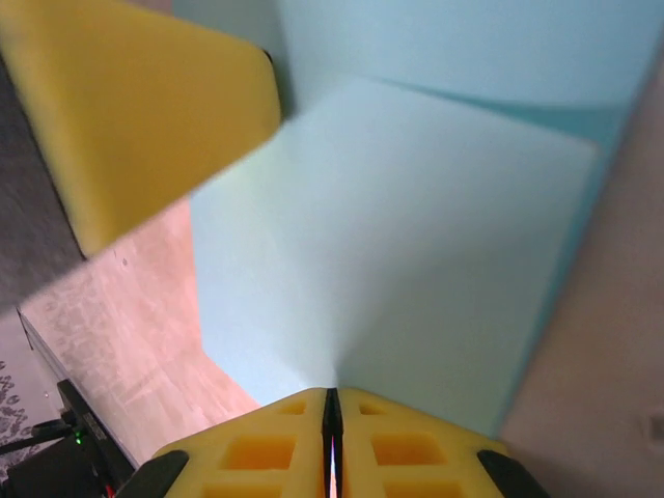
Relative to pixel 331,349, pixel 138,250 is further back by 2.6 in.
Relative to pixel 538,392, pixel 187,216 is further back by 2.4 in.
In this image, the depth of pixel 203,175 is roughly 2.5 in.
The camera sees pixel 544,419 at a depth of 2.4 in.
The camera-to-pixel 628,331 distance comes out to 1.9 in.
